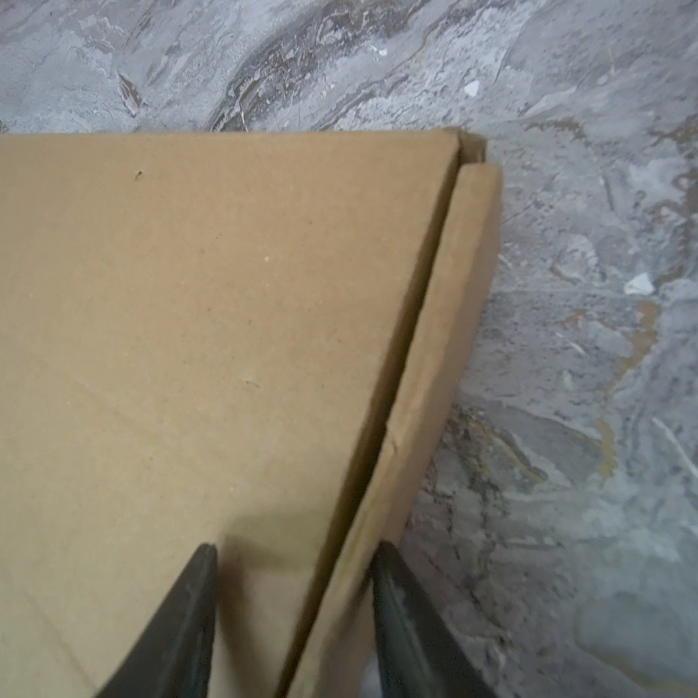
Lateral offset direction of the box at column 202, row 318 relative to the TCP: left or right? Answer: Left.
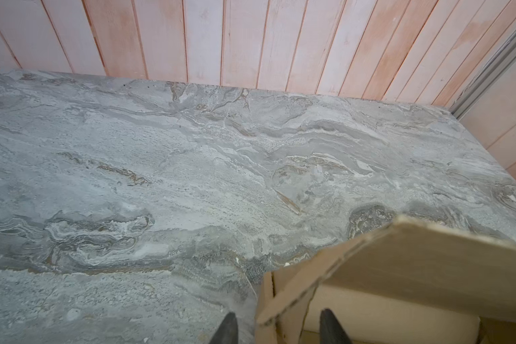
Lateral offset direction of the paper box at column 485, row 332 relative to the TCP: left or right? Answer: Right.
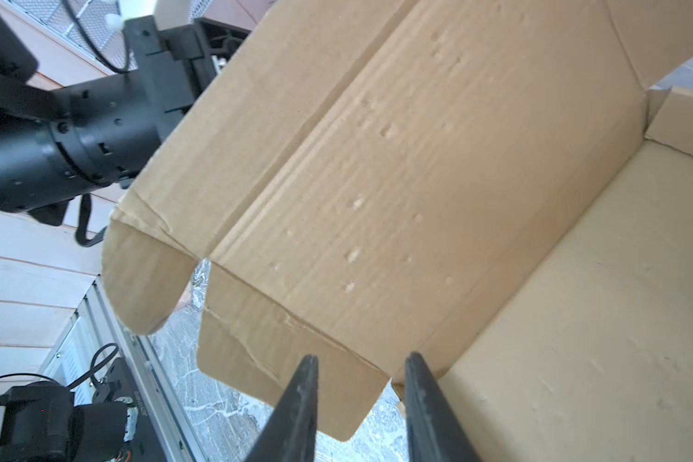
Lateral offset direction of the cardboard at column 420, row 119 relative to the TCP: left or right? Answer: Right.
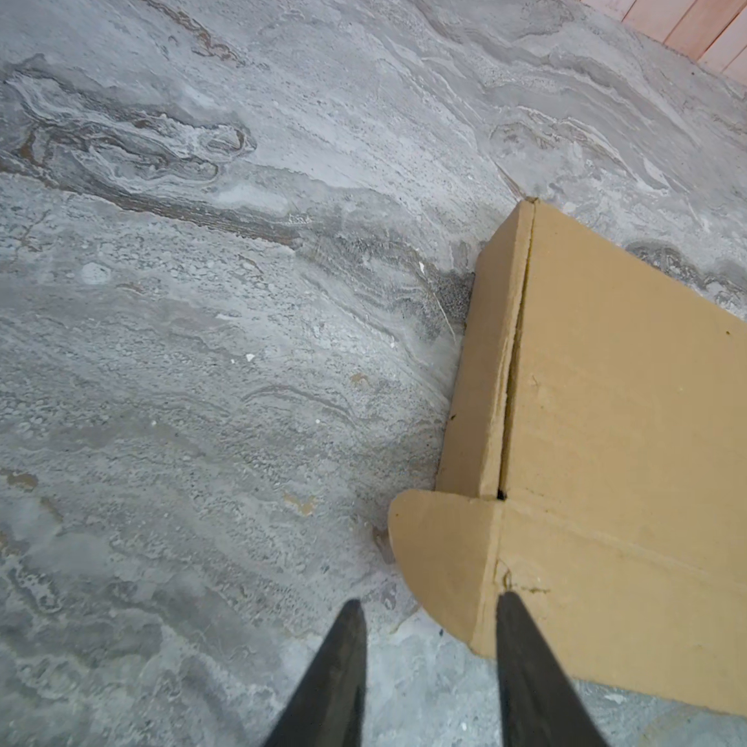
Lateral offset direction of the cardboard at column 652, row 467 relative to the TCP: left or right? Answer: Right.
